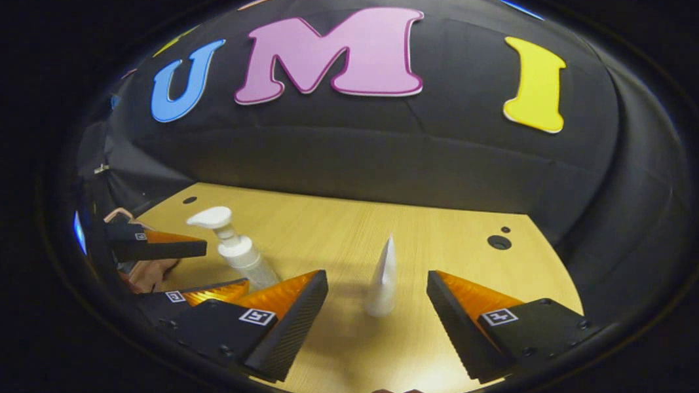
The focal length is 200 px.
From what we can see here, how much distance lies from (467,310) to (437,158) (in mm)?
350

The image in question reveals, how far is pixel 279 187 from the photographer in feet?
1.734

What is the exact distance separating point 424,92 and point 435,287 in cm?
33.4

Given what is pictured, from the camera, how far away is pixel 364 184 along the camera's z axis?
46.1cm

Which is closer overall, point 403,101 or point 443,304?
point 443,304

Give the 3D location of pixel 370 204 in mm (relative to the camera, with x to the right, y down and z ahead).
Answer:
(52, 21, 499)

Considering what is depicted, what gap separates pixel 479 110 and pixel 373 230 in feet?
1.153

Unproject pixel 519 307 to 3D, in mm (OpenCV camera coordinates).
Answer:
(83, 63, 52)

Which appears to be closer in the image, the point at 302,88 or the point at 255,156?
the point at 302,88

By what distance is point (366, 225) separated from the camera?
1.374 ft

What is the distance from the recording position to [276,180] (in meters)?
0.511

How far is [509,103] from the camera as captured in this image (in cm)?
23.3

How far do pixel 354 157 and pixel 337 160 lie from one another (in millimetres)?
38

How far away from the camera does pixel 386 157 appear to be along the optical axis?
1.290 feet

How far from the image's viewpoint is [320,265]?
31.3 cm

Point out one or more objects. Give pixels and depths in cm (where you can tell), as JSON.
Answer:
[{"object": "table", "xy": [349, 234], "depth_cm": 39.0}, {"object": "tube", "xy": [382, 280]}, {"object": "pump bottle", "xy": [238, 253]}]

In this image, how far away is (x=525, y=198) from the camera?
1.184 feet

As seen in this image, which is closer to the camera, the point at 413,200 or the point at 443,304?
the point at 443,304
